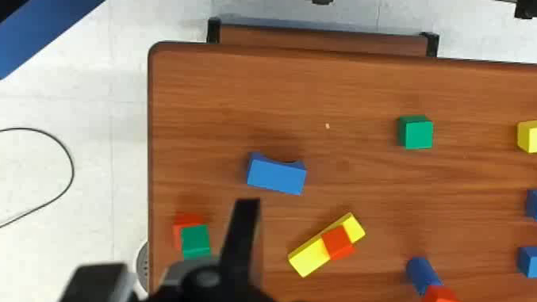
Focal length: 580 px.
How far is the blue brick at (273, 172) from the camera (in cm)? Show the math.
Physical size ≈ 6.4 cm
Opposite edges: (247, 167), (305, 180)
Size in pixels = √((305 - 247)² + (180 - 167)²) = 59 px
Distance from the camera = focal length × physical size / size in pixels = 580 × 6.4 / 59 = 62.9 cm
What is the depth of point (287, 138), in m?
0.65
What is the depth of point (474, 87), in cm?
65.6
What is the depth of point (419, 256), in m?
0.72
